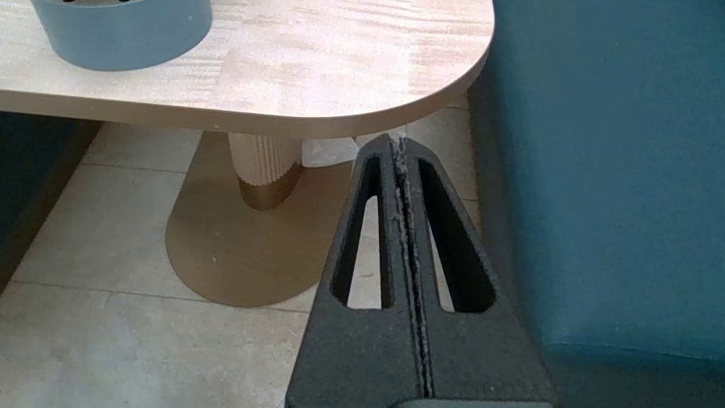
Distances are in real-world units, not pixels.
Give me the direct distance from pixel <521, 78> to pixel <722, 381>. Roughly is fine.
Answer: Around 48 cm
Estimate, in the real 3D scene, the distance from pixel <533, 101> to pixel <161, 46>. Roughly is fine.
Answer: Around 60 cm
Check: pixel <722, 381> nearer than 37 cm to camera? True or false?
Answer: False
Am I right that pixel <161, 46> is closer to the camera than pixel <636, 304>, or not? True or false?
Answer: True
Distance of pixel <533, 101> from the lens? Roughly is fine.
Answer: Around 79 cm
